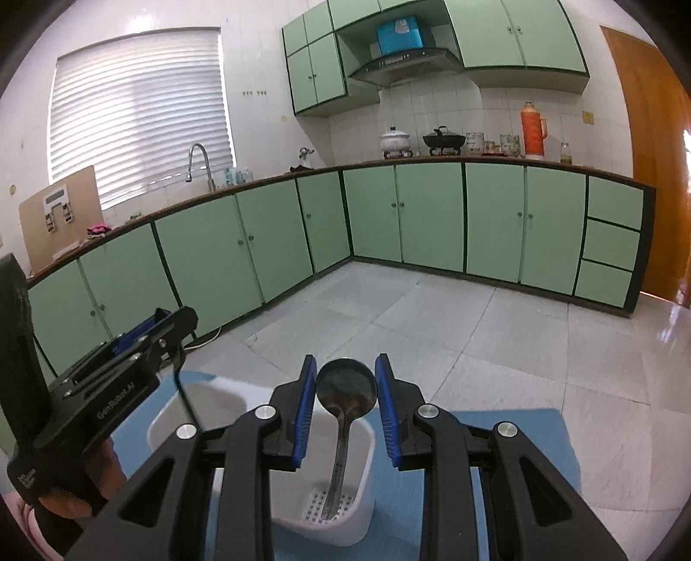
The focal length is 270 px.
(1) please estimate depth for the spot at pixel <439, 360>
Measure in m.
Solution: The spot at pixel <439, 360> sits about 1.018 metres away.
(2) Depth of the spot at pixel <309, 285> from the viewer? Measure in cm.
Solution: Approximately 188.0 centimetres.
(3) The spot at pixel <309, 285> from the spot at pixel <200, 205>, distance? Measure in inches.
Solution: Roughly 37.5 inches in a straight line.
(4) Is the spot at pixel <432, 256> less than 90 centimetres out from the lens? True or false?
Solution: False
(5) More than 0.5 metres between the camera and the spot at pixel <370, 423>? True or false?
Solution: False
